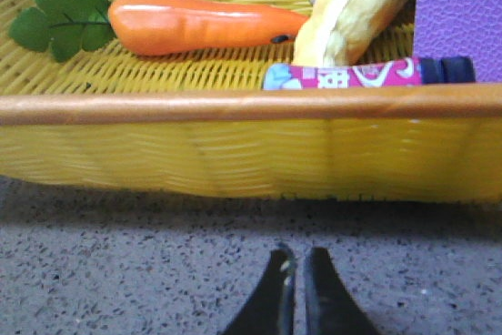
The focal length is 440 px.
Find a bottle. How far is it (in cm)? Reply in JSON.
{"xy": [413, 70], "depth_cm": 16.8}
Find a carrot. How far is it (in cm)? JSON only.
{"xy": [152, 23], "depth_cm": 28.8}
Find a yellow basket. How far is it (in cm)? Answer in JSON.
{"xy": [107, 118], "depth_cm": 13.3}
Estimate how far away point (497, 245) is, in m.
0.171
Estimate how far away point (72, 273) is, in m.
0.172
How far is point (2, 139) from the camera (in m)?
0.158
